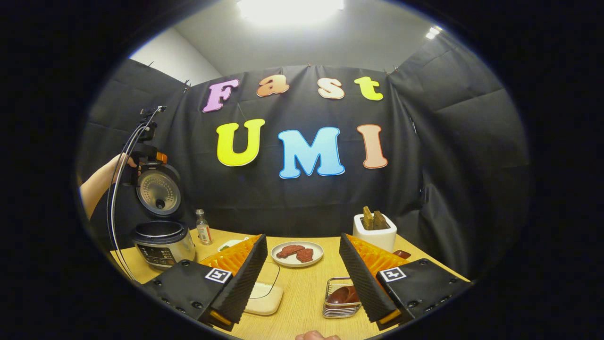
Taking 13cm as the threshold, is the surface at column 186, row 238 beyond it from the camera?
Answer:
Yes
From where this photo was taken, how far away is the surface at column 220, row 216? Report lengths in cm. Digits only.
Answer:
75.9
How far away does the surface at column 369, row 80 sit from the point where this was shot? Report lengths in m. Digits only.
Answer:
0.898
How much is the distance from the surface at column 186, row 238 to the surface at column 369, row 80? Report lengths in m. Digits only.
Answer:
1.493
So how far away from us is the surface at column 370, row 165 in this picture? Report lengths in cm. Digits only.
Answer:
78.7
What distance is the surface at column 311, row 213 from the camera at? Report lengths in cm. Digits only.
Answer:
75.6
